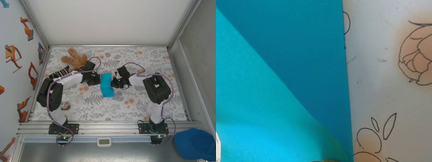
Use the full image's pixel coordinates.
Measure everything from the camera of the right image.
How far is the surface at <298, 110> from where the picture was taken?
85 millimetres.
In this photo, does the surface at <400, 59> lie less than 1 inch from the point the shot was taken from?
No.
